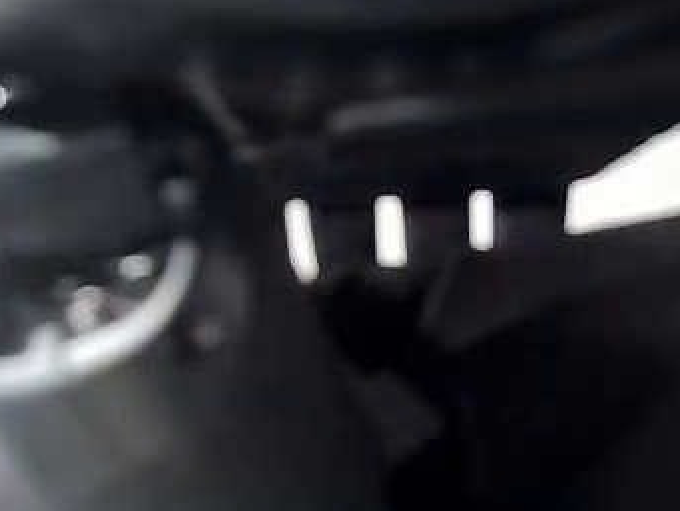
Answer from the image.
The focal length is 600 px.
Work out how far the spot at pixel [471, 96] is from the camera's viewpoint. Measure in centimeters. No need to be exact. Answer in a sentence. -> In this image, the depth of the spot at pixel [471, 96] is roughly 7 cm.
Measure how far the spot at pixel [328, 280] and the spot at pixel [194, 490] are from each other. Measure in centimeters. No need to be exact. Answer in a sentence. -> In the real scene, the spot at pixel [328, 280] and the spot at pixel [194, 490] are separated by 4 cm, point to point.
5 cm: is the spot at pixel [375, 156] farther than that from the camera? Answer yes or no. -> Yes.
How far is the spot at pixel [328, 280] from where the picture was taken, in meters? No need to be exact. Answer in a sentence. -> Relative to the camera, the spot at pixel [328, 280] sits at a depth of 0.10 m.
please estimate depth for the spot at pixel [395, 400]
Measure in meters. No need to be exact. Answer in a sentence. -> From where the picture was taken, the spot at pixel [395, 400] is about 0.08 m away.
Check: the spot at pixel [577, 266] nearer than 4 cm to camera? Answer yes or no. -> No.
